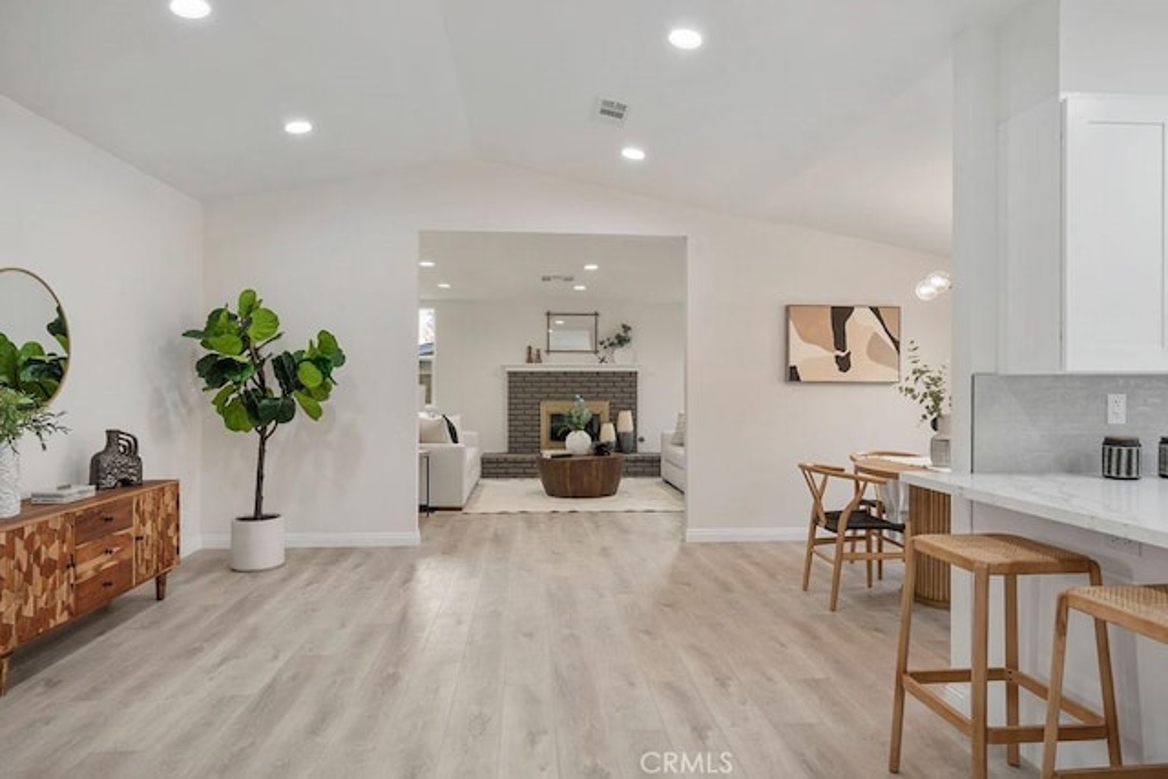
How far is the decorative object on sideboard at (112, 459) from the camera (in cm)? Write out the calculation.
Edge pixels: (112, 429), (112, 488)
Real size ≈ 31.0 cm
Size in the image = 488 − 429 = 59 px
Focal length ≈ 740 px
Distance from the camera = focal length × real size ÷ size in the image = 740 × 31.0 ÷ 59 = 388.8 cm
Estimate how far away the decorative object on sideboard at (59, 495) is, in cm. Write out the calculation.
Edge pixels: (29, 500), (96, 489)
Real size ≈ 30.3 cm
Size in the image = √((96 − 29)² + (500 − 489)²) = 68 px
Distance from the camera = focal length × real size ÷ size in the image = 740 × 30.3 ÷ 68 = 329.7 cm
